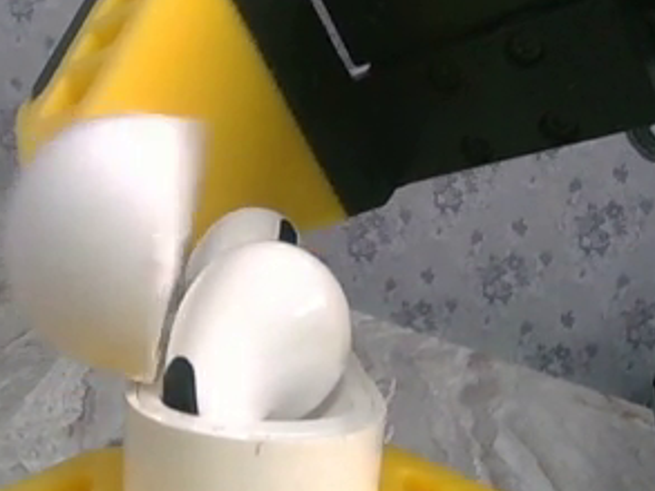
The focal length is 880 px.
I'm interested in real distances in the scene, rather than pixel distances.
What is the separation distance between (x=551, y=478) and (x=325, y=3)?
50.7 centimetres

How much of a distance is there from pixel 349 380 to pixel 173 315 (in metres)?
0.016

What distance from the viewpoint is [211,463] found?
2.50 inches

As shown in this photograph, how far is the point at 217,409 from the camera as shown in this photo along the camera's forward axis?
6.8 cm

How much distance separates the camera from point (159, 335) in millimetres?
72

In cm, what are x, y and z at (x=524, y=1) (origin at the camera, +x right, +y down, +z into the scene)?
(2.7, -3.4, 12.5)

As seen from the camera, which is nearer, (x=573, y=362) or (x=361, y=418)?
(x=361, y=418)

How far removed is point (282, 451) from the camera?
6.3cm

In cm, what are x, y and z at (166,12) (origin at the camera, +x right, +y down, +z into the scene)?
(-2.4, -3.5, 12.9)

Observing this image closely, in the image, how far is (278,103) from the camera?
13.9 centimetres

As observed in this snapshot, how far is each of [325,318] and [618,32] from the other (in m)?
0.070

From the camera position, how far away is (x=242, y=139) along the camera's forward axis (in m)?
0.137

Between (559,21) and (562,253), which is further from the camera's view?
(562,253)

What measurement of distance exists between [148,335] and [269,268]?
0.037ft

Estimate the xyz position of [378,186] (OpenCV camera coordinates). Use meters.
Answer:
(0.008, -0.010, 0.146)

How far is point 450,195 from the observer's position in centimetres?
72.2

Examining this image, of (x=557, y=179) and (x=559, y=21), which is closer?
(x=559, y=21)

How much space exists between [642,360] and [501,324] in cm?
10.9

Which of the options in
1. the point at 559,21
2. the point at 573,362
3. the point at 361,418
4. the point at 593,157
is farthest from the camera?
the point at 573,362

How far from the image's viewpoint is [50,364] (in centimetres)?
55.5

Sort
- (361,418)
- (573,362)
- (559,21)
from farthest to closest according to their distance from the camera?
(573,362) > (559,21) > (361,418)

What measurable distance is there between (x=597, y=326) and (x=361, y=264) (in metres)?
0.193

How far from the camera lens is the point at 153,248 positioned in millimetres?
74
